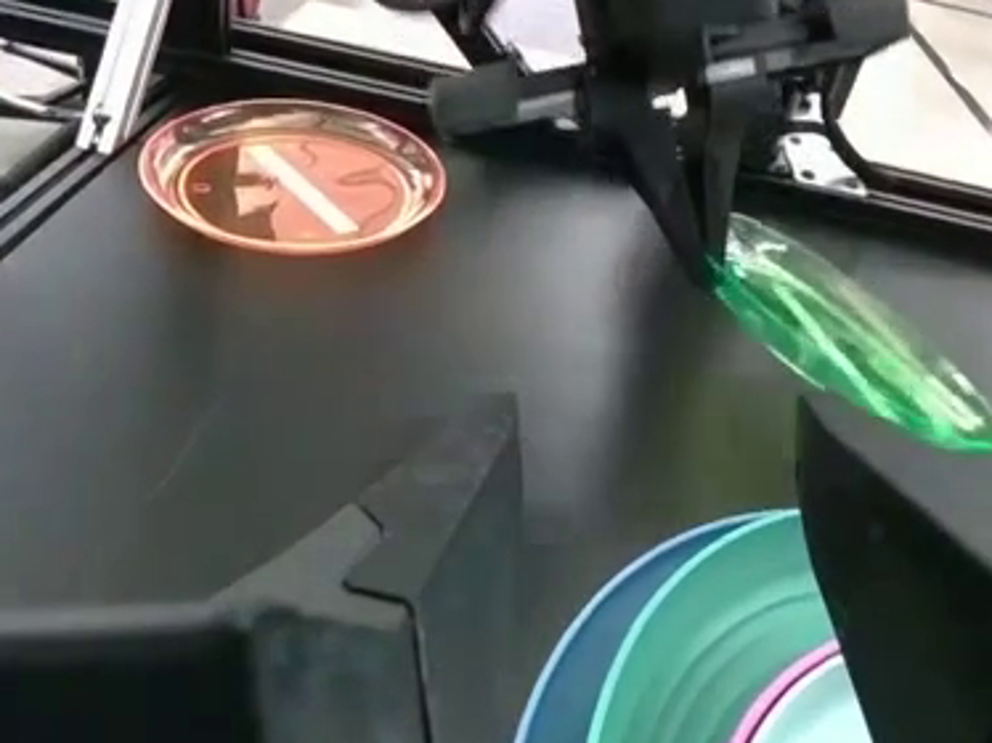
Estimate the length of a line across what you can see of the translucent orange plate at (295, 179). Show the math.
True size: about 15.0 cm
Edges: (141, 176), (444, 176)
Apparent size = 444 - 141 = 303 px
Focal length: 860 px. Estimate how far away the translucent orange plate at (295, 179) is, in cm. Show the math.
Depth = focal length * true size / apparent size = 860 * 15.0 / 303 = 42.6 cm
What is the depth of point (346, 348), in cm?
36.8
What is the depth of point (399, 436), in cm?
33.6
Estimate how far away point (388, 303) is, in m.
0.40
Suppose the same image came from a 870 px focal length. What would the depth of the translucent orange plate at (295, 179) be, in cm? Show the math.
Depth = focal length * true size / apparent size = 870 * 15.0 / 303 = 43.1 cm
